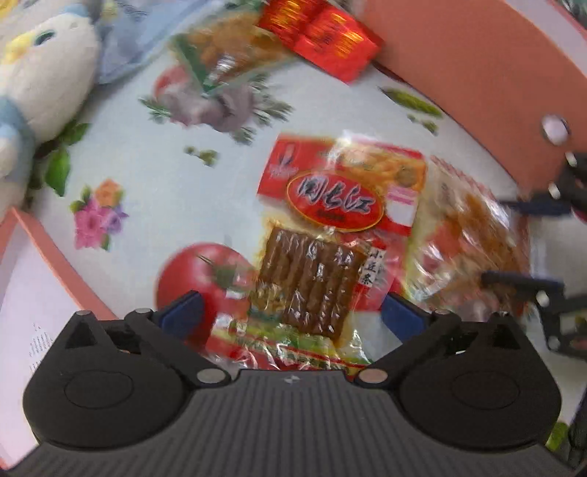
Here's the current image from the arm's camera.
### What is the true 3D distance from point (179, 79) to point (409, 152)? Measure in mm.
~192 mm

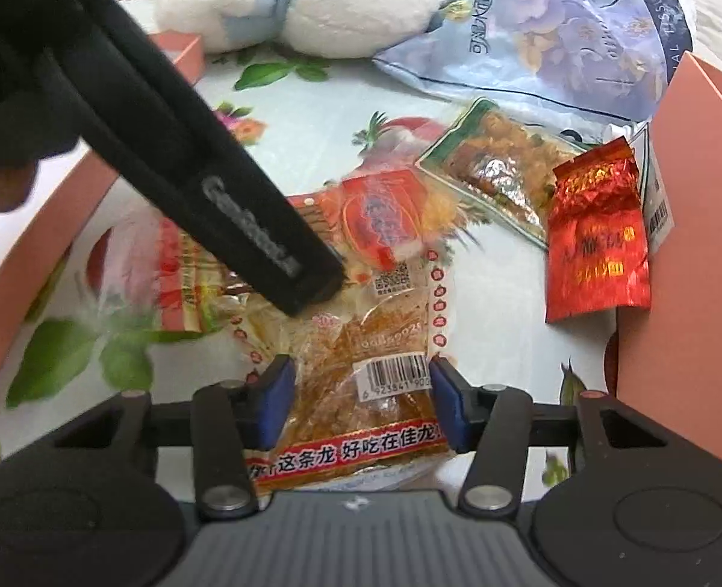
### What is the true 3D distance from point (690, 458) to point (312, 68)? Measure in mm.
~341 mm

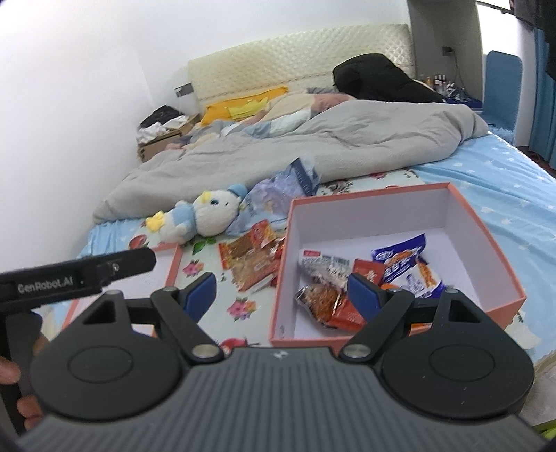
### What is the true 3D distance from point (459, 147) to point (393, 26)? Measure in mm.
~1460 mm

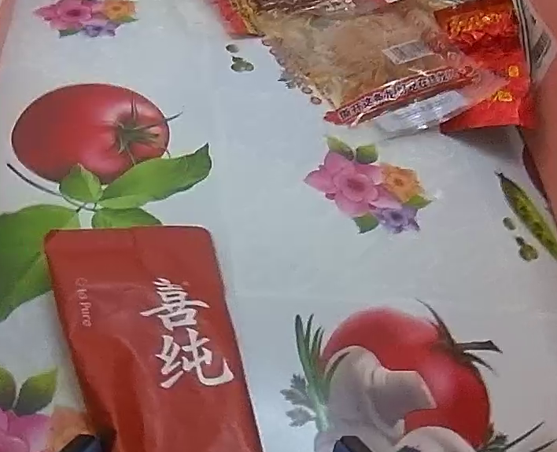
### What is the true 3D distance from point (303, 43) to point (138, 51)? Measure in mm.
~95 mm

